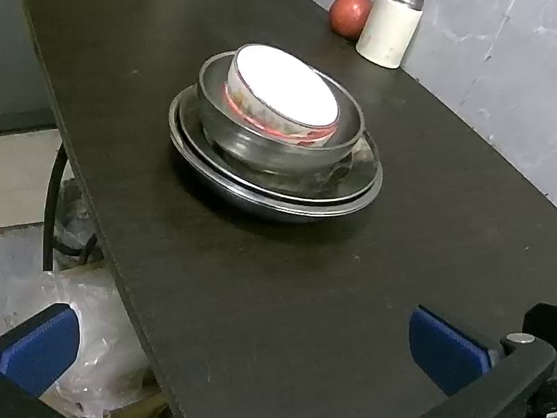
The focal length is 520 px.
> To bring the bowl seen at (x=274, y=89) to the white canister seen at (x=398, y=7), is the motion to the right or to the left in the image?
Right.
> Going by the picture alone, is the red ball up or down from the bowl seen at (x=274, y=89)? One word.
Up.
> Compared with the red ball, is the bowl seen at (x=274, y=89) farther from the camera or closer to it?
Closer.
